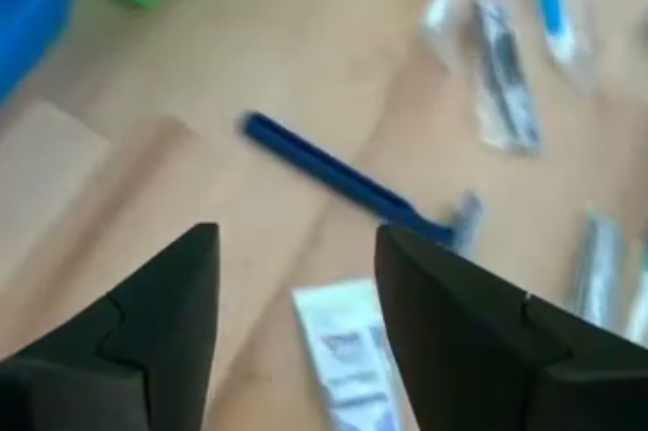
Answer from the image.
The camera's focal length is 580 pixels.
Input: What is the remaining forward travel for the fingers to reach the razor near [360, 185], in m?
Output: approx. 0.144 m
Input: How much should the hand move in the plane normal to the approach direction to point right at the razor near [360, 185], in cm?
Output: right 4.0 cm / down 4.7 cm
